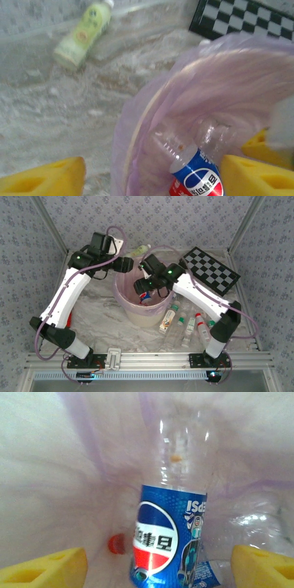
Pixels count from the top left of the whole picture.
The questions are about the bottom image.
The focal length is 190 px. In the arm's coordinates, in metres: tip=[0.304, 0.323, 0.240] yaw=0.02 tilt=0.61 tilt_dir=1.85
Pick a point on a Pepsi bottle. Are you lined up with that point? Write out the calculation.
Pepsi bottle: pixel (168, 542)
Where the gripper would land if lowered vertically: (169, 542)
Gap right in the picture ≈ 0.000 m
Gap up in the picture ≈ 0.000 m
Picture right, in the arm's axes = (cos(yaw), sin(yaw)) = (cos(0.02), sin(0.02)) = (1.000, 0.020)
Picture up, in the arm's axes = (-sin(yaw), cos(yaw)) = (-0.020, 1.000)
Move = gap right · picture right + gap up · picture up = 0.000 · (1.000, 0.020) + 0.000 · (-0.020, 1.000) = (0.000, 0.000) m
Goal = tip + move = (0.304, 0.323) + (0.000, 0.000) = (0.304, 0.323) m
Length of the move = √(0.000² + 0.000²) = 0.000 m
Lined up (within 0.02 m)? 0.000 < 0.02, so yes
